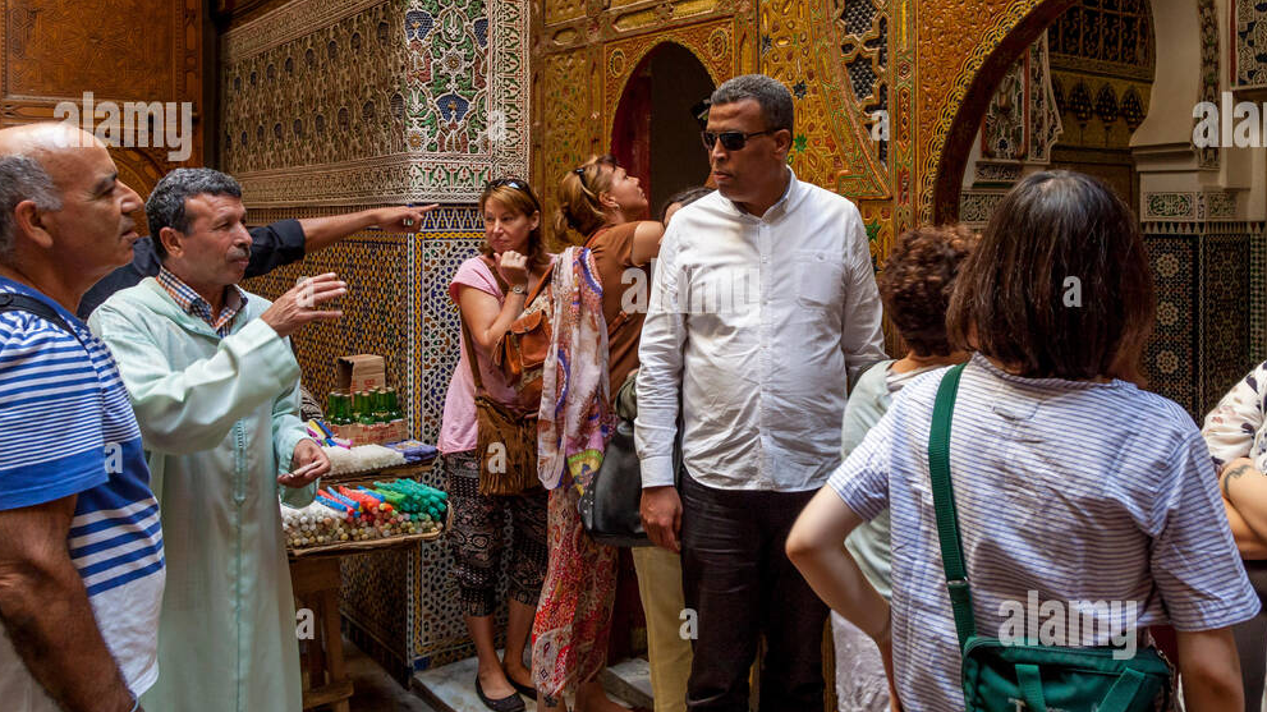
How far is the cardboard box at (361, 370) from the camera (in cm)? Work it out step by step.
Edges: (337, 372), (385, 372)
Physical size ≈ 19.4 cm
Size in the image = 385 - 337 = 48 px
Focal length ≈ 1180 px
Depth = focal length · physical size / size in the image = 1180 · 19.4 / 48 = 476.9 cm
